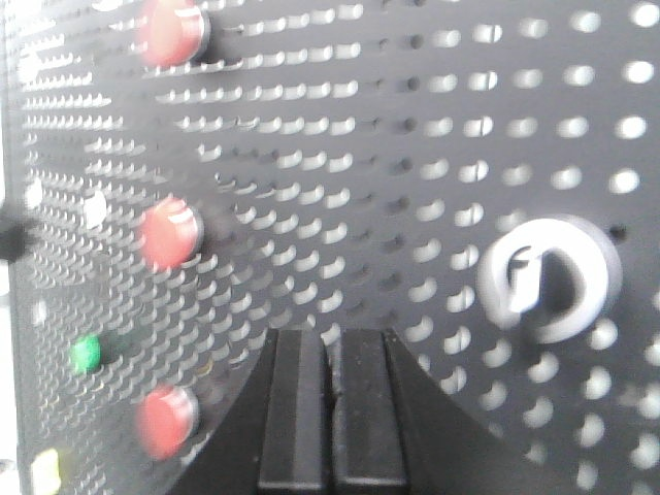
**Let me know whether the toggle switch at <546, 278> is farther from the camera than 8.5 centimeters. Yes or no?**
yes

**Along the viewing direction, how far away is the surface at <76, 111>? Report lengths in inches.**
approximately 15 inches

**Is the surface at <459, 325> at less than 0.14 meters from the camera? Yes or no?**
no

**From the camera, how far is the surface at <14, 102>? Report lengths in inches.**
approximately 18 inches

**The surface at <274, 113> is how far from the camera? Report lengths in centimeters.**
approximately 24 centimeters

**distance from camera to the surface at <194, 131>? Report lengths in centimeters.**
approximately 28 centimeters

